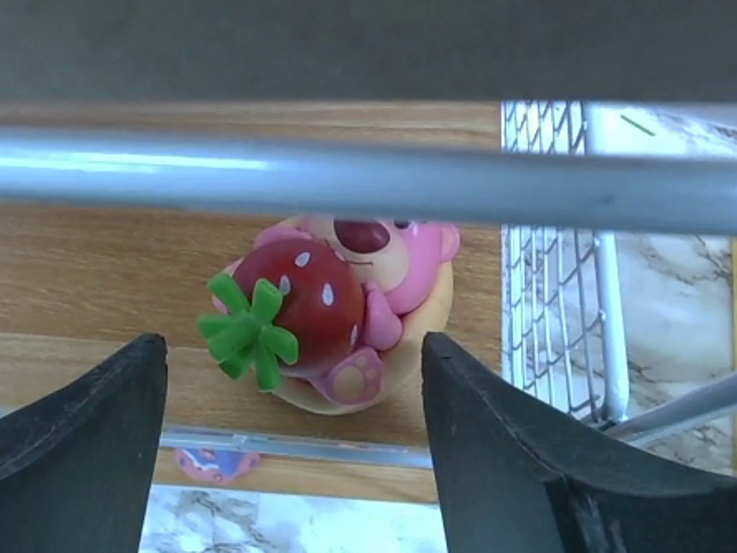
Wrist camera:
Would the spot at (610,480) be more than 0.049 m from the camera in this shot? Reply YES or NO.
YES
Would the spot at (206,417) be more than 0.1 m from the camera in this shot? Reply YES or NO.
YES
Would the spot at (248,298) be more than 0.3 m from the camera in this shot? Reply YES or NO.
NO
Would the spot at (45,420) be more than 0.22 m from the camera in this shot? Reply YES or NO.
NO
